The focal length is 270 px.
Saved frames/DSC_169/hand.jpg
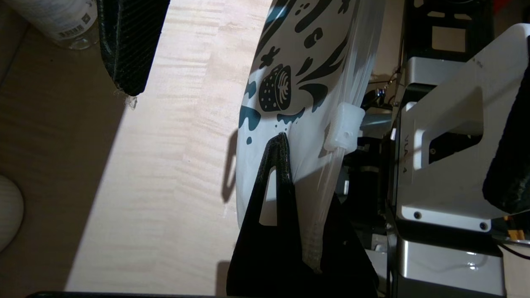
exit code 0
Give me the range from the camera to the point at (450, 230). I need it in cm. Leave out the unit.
40.6

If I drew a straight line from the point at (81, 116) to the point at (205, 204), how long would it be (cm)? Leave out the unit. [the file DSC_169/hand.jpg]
17.2

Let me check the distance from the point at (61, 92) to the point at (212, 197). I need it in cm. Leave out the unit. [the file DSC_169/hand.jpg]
21.5

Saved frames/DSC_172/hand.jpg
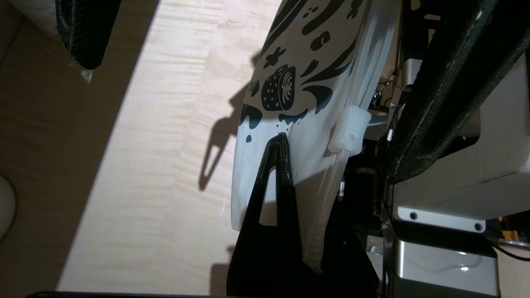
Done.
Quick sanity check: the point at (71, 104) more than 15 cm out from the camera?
Yes

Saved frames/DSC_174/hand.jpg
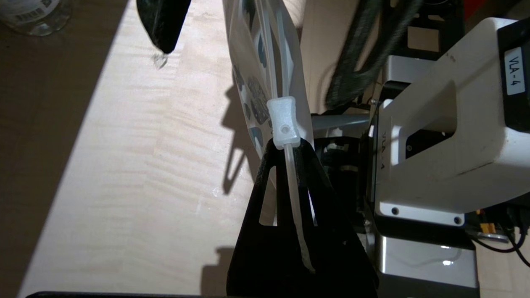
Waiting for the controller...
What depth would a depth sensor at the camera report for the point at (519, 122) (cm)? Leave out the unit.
20.3

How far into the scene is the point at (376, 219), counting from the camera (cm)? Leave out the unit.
42.3

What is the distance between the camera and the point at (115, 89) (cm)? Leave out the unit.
29.0

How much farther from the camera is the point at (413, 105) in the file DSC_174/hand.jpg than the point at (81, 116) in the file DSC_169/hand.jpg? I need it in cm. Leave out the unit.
6.1

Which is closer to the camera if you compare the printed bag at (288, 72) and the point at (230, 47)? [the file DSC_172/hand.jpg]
printed bag at (288, 72)

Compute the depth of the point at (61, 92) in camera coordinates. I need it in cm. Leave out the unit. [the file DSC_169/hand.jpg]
31.1

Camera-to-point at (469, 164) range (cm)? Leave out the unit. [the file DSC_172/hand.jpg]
27.2

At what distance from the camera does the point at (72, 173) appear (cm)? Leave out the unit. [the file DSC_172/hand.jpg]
27.9

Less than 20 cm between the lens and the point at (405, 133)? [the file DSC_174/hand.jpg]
No

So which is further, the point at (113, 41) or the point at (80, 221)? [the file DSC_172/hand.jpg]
point at (113, 41)

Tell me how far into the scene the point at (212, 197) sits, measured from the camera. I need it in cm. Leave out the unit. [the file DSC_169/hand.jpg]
28.0

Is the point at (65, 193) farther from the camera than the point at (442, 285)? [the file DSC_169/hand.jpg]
No

